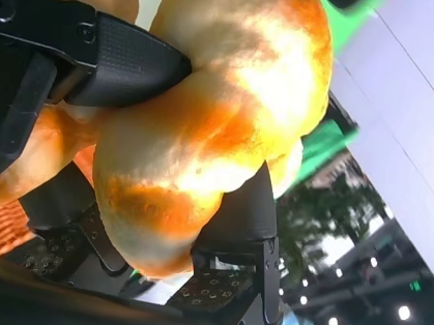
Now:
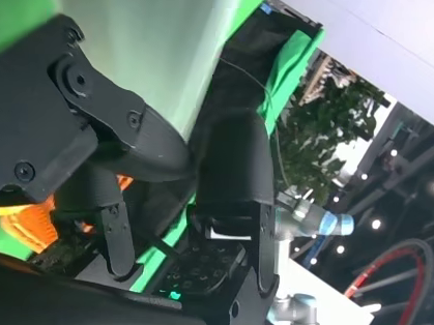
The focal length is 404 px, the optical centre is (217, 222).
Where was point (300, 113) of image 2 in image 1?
[303, 192]
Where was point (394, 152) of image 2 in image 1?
[373, 261]
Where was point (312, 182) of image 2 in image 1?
[289, 263]
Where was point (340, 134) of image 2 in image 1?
[332, 226]
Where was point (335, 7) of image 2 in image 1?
[372, 112]
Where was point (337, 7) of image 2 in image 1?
[374, 112]
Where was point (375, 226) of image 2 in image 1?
[331, 324]
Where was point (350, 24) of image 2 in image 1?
[381, 132]
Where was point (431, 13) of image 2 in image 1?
out of view
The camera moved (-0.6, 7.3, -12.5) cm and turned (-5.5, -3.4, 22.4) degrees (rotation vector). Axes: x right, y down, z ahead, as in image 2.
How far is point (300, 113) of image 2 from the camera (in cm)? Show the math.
Same point in image 1: (303, 192)
Lens distortion: small
Without the rotation = (303, 192) rotated by (5.5, 3.4, -22.4) degrees = (303, 117)
Shift in y = 117 − 113 = 4 px, too small to triangulate
Estimated depth ≈ 403.8 cm
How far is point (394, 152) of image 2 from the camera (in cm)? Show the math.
Same point in image 1: (373, 261)
Lens distortion: small
Without the rotation = (373, 261) rotated by (5.5, 3.4, -22.4) degrees = (397, 155)
Shift in x = 397 − 394 = 3 px, too small to triangulate
Estimated depth ≈ 558.4 cm
